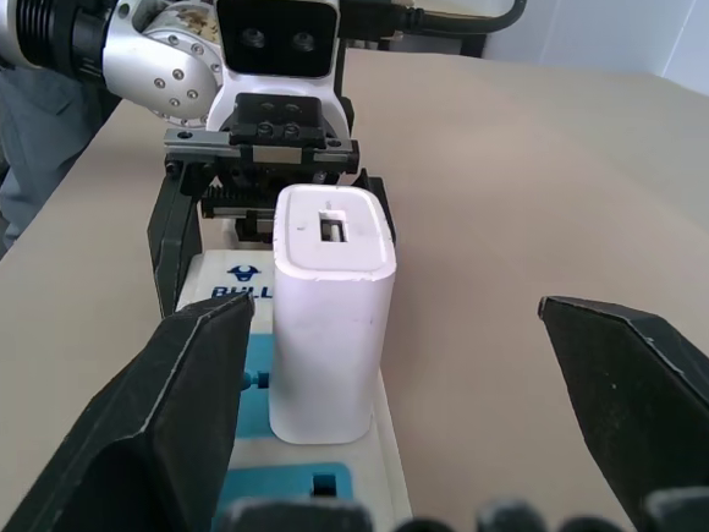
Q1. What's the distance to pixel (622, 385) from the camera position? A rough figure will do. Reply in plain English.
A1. Looking through the camera, pixel (622, 385) is about 7 centimetres away.

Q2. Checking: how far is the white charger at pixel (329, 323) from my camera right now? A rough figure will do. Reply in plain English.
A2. The white charger at pixel (329, 323) is at a depth of 9 centimetres.

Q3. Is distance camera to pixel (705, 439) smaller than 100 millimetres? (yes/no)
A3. yes

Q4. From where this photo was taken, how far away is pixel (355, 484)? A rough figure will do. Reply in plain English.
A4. Pixel (355, 484) has a depth from the camera of 10 centimetres.

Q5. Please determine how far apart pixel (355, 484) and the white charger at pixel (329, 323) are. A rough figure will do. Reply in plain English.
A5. The straight-line distance between pixel (355, 484) and the white charger at pixel (329, 323) is 3 centimetres.

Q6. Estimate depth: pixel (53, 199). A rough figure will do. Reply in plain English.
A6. Pixel (53, 199) appears at a camera distance of 26 centimetres.

